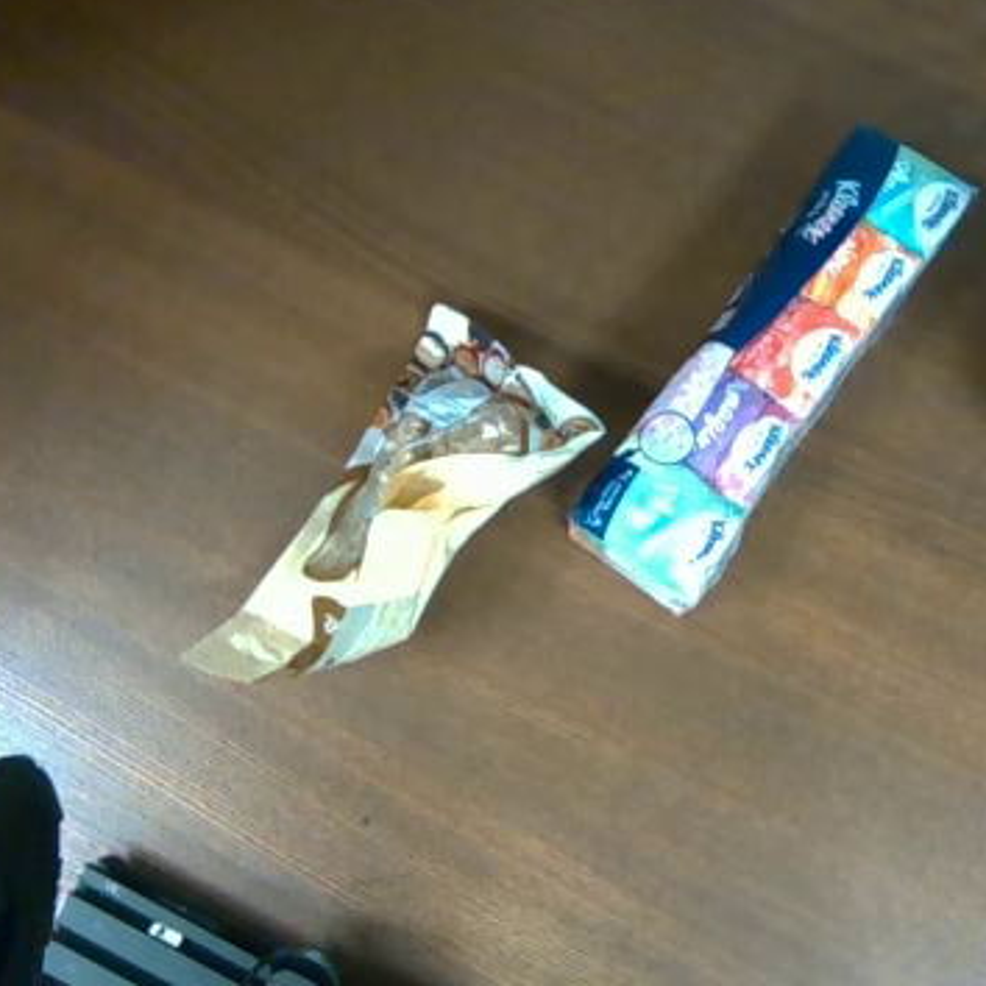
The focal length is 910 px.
estimated 3D distance, the gold snack wrapper at pixel column 480, row 430 to the colourful tissue pack at pixel column 664, row 508 (millimeters) ... 95
the colourful tissue pack at pixel column 664, row 508 width (millimeters) ... 68
